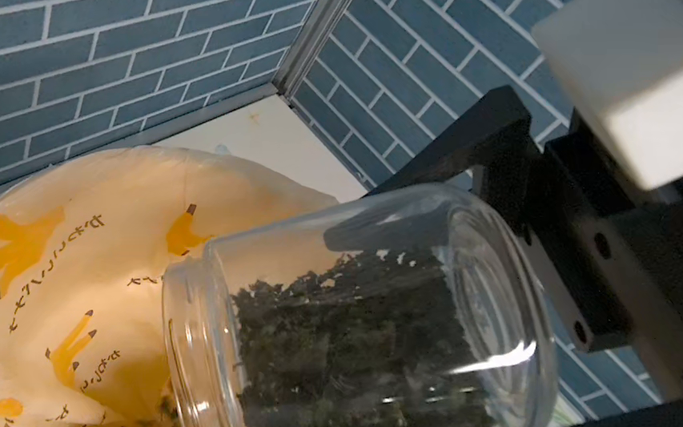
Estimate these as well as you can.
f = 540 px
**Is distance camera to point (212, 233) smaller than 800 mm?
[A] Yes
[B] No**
[A] Yes

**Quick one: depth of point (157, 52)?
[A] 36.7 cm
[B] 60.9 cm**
[B] 60.9 cm

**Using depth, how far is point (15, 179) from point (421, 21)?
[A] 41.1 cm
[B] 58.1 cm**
[B] 58.1 cm

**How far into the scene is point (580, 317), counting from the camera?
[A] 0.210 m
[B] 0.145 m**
[A] 0.210 m

